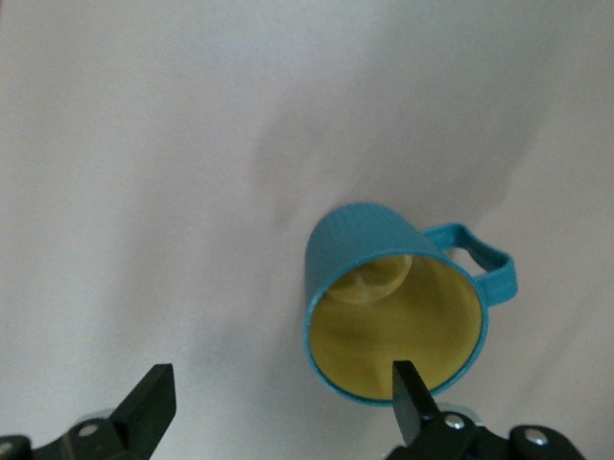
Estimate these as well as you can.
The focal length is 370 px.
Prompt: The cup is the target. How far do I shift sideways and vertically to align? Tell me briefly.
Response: Adjust 6.4 centimeters right and 0.6 centimeters up.

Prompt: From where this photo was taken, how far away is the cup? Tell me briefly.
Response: Somewhere near 24.2 centimeters.

